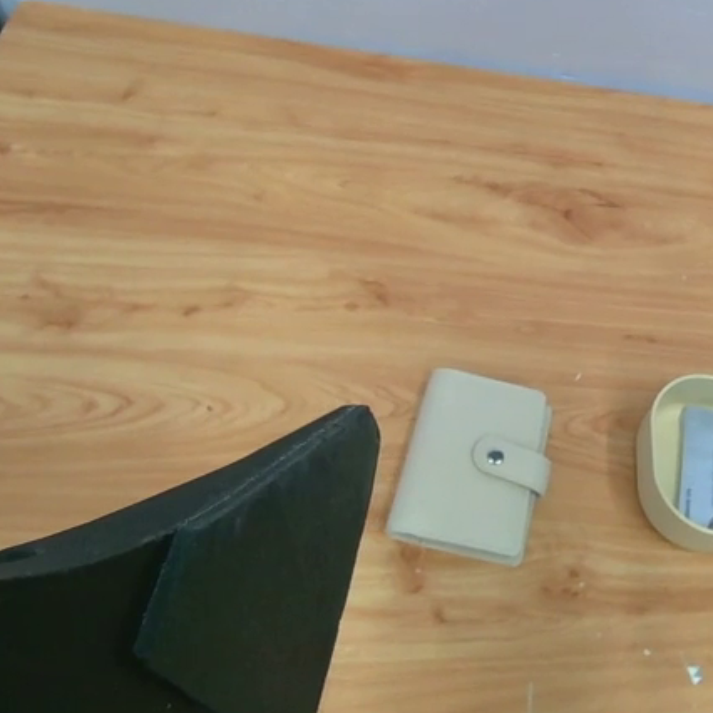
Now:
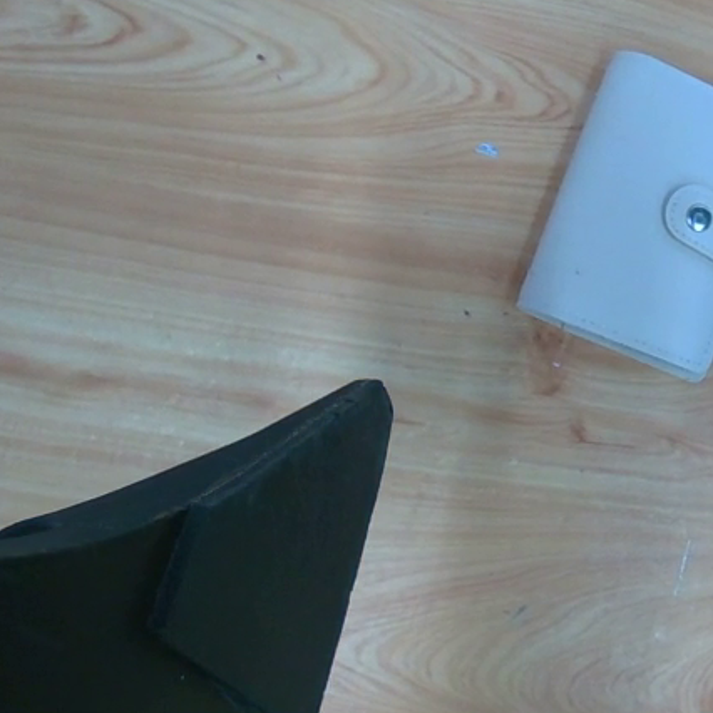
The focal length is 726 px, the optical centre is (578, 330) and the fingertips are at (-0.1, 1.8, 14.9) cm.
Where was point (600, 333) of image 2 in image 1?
[444, 541]
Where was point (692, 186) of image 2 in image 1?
[488, 438]
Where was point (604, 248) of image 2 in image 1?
[438, 485]
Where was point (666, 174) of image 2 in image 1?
[472, 434]
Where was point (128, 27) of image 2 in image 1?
[124, 403]
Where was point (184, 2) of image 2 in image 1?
[160, 384]
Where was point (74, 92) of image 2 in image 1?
[87, 447]
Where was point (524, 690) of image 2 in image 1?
out of view
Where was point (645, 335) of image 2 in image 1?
[474, 538]
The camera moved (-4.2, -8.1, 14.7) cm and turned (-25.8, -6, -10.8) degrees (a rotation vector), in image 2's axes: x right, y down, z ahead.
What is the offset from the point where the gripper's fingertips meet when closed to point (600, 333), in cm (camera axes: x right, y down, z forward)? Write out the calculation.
Same point in image 1: (444, 541)
Lens distortion: small
Without the rotation = (444, 541) rotated by (25.8, 6, 10.8) degrees = (519, 187)
Parallax in y = 187 − 333 = -146 px
Pixels from centre = 187 − 330 = -143 px
Depth = (focal length × move down − pixels from centre × move ahead) ÷ parallax = (726 × (-8.1) − (-143) × 14.7) ÷ (-146) = (-5880.6 − (-2102.1)) ÷ (-146) = -3778.5 ÷ (-146) = 25.9 cm
Right of the camera = (x − centre x) × depth ÷ focal length = (600 − 578) × 25.9 ÷ 726 = 0.8 cm
Down from the camera = (y − centre y) × depth ÷ focal length = (333 − 330) × 25.9 ÷ 726 = 0.1 cm
From the fingertips = (right, down, depth) − fingertips = (0.8, 0.1, 25.9) − (-0.1, 1.8, 14.9) = (0.9, -1.7, 11.0) cm
Between the fingers? no
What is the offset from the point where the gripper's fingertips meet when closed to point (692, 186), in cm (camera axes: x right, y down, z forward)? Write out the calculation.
Same point in image 1: (488, 438)
Lens distortion: small
Without the rotation = (488, 438) rotated by (25.8, 6, 10.8) degrees = (576, 93)
Parallax in x = 576 − 692 = -116 px
Pixels from centre = 576 − 578 = -2 px
Depth = (focal length × move right − pixels from centre × move ahead) ÷ parallax = (726 × (-4.2) − (-2) × 14.7) ÷ (-116) = (-3049.2 − (-29.4)) ÷ (-116) = -3019.8 ÷ (-116) = 26.0 cm
Right of the camera = (x − centre x) × depth ÷ focal length = (692 − 578) × 26.0 ÷ 726 = 4.1 cm
Down from the camera = (y − centre y) × depth ÷ focal length = (186 − 330) × 26.0 ÷ 726 = -5.2 cm
From the fingertips = (right, down, depth) − fingertips = (4.1, -5.2, 26.0) − (-0.1, 1.8, 14.9) = (4.2, -7.0, 11.1) cm
Between the fingers? no
